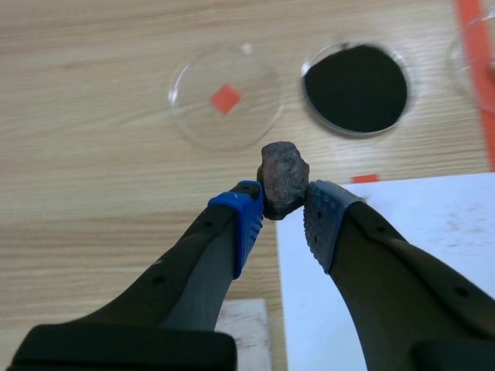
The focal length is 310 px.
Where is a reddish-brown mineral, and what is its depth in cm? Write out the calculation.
Position in the image: (283, 180)
Opposite edges: (257, 180), (308, 180)
Span in pixels = 308 - 257 = 51 px
True span ≈ 2.3 cm
Distance = focal length · true span / span in pixels = 310 · 2.3 / 51 = 14.0 cm
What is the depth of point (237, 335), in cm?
19.9
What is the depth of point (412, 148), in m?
0.224
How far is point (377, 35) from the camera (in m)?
0.242
